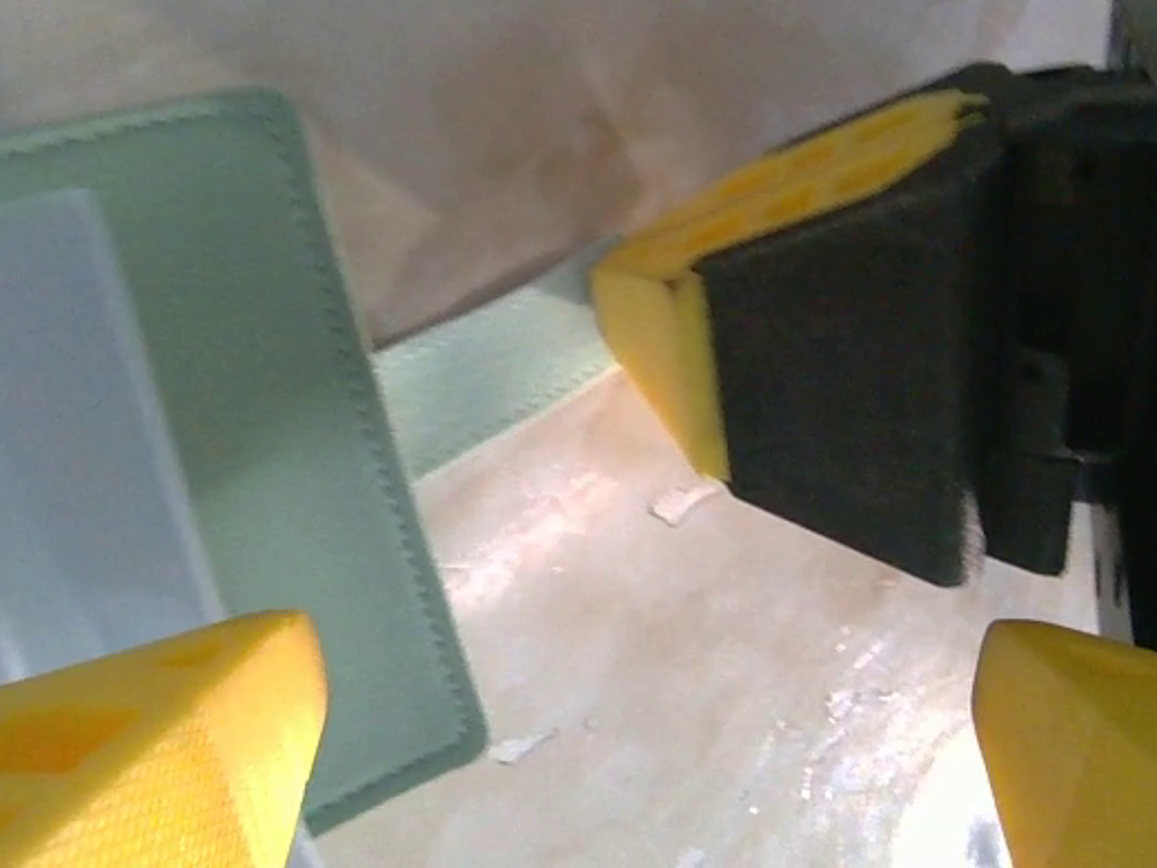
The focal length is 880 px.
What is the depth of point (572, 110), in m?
0.147
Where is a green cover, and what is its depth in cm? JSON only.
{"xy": [203, 183], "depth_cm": 11.9}
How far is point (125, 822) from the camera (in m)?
0.061
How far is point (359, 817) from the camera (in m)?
0.143
